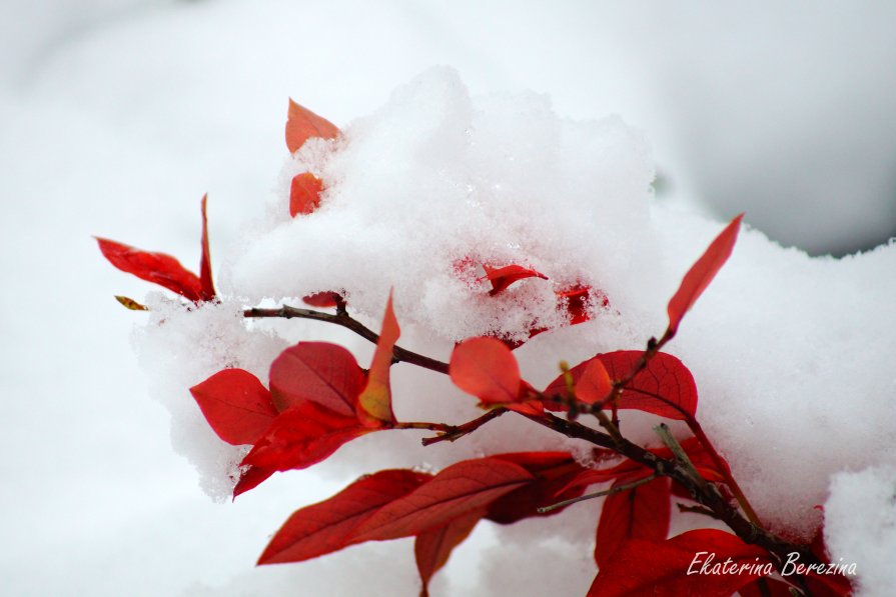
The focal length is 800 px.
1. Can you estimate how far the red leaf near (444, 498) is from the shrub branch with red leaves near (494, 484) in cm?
approximately 1.6 cm
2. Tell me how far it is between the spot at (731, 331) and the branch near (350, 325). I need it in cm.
approximately 10.3 cm
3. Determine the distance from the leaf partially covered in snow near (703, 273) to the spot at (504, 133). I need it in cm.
approximately 8.5 cm
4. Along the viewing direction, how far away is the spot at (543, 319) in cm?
approximately 20.4 cm
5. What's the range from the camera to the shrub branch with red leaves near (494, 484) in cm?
approximately 20.4 cm
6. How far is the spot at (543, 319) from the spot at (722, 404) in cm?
approximately 5.4 cm
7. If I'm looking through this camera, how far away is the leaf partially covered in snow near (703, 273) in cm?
approximately 15.5 cm
